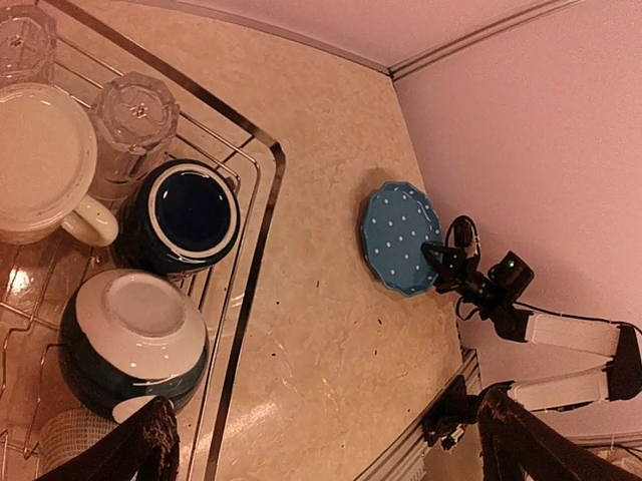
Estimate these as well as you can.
On a slide of this picture viewed from its printed side, which way from the cream mug near (47,135) is the navy mug near (179,222), right or left? Answer: Right
If one sentence says the navy mug near (179,222) is not left of centre and another says the navy mug near (179,222) is not right of centre, which sentence is correct, the first or the second? Answer: The second
Plotting raw top-origin pixel (x, y) centers on a standard y-up chart, which point sits nearer the chart's bottom, the cream mug near (47,135) or the navy mug near (179,222)? Answer: The cream mug
Which side of the frame, right or left, holds the rack near (41,273)? Answer: Left
Which vertical edge of the picture, left or right, is nearest to the rack near (41,273)? Answer: Left
Swiping the cream mug near (47,135) toward the gripper: right or left, from the camera's view? Answer: Right
